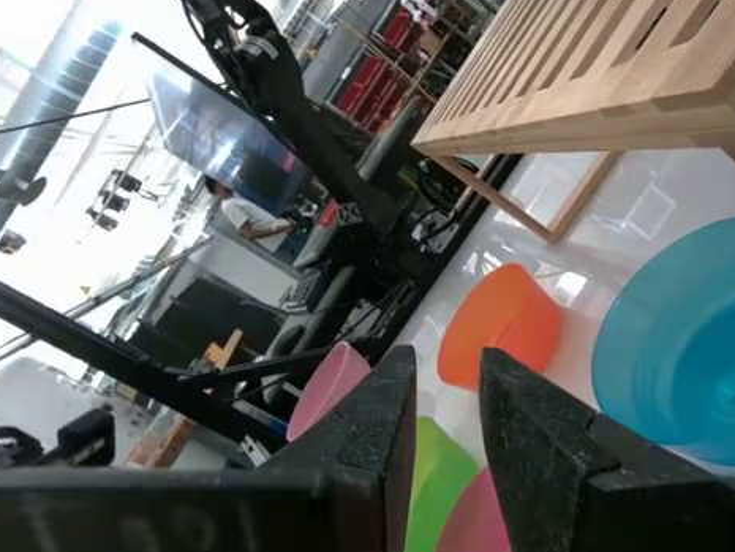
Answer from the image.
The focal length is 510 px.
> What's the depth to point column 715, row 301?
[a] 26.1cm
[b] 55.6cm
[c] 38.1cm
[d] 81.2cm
a
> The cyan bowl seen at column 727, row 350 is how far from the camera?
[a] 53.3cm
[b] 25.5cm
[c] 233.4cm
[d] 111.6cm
b
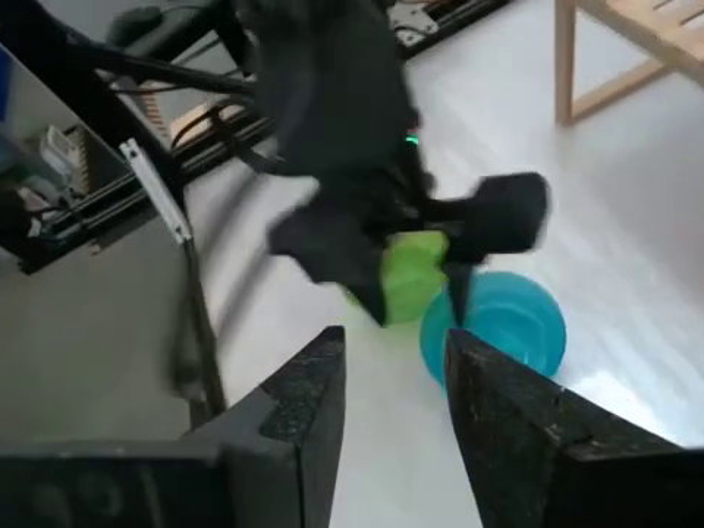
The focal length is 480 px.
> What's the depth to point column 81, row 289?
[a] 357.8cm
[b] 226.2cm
b
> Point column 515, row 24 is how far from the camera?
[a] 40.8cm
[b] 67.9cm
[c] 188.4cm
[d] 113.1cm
b
